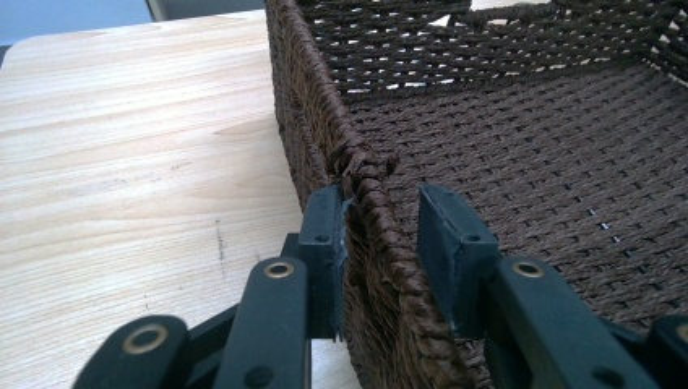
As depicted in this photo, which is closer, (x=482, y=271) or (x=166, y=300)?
(x=482, y=271)

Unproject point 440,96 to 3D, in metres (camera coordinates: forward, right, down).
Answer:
(0.289, 0.079, -0.081)

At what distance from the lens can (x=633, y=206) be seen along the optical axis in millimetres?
234

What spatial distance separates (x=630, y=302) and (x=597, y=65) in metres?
0.241

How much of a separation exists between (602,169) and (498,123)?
0.079m

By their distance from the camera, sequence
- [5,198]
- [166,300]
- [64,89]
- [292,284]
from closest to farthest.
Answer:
[292,284], [166,300], [5,198], [64,89]

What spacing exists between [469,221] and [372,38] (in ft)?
0.715

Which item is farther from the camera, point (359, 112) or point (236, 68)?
point (236, 68)

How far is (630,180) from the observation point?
0.814 ft

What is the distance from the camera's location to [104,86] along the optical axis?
298 millimetres

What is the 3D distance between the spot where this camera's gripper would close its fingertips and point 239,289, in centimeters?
12.0

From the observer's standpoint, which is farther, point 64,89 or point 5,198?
point 64,89

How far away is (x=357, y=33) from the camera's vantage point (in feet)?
0.846

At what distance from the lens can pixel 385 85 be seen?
0.916 feet

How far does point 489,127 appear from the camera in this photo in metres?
0.272

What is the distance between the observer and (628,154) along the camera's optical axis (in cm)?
26.4

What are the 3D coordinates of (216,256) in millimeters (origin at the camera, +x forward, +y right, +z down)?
(211, -77, 37)

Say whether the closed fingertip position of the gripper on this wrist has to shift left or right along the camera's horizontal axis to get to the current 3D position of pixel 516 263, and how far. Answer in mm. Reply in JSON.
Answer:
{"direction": "right", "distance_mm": 26}

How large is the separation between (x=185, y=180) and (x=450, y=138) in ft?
0.628

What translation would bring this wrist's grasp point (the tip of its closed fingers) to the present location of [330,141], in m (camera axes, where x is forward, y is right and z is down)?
(0.005, -0.014, -0.025)

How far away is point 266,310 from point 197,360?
0.66 inches

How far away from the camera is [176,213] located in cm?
22.8

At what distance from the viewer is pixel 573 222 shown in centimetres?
22.3

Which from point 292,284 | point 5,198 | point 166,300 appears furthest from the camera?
point 5,198

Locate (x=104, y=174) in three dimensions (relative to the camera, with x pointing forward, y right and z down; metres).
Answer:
(0.243, -0.167, -0.014)

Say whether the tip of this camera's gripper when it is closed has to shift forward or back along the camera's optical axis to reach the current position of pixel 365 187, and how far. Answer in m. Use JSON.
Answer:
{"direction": "back", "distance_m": 0.019}

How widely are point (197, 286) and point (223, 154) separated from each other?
10.1cm
